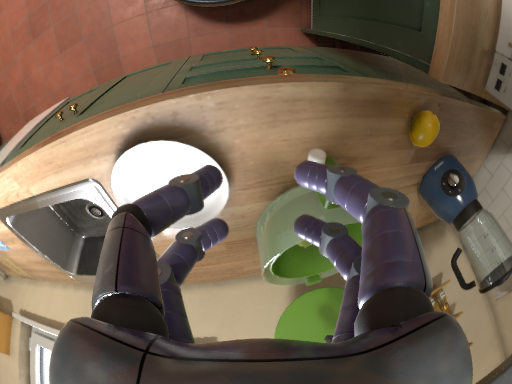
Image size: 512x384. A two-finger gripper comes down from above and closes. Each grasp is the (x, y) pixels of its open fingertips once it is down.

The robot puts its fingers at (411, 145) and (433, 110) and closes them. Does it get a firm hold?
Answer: Yes

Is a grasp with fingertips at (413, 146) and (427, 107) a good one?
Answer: Yes

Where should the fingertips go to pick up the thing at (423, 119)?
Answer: [[413, 146], [429, 106]]

